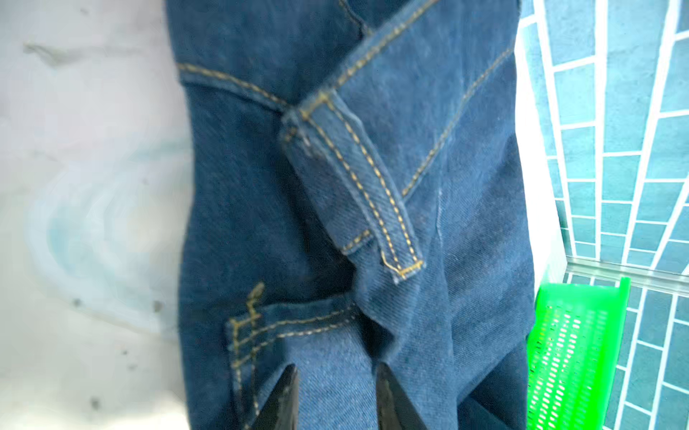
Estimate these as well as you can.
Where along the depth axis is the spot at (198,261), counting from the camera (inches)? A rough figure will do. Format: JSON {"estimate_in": 3}
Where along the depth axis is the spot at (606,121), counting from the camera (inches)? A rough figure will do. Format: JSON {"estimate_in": 12}
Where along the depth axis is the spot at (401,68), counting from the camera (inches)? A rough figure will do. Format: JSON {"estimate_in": 3}
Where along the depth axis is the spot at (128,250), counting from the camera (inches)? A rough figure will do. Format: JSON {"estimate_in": 3}
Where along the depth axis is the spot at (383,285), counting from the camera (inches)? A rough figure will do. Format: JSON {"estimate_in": 3}
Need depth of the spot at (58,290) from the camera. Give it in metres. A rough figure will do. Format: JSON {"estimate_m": 0.06}
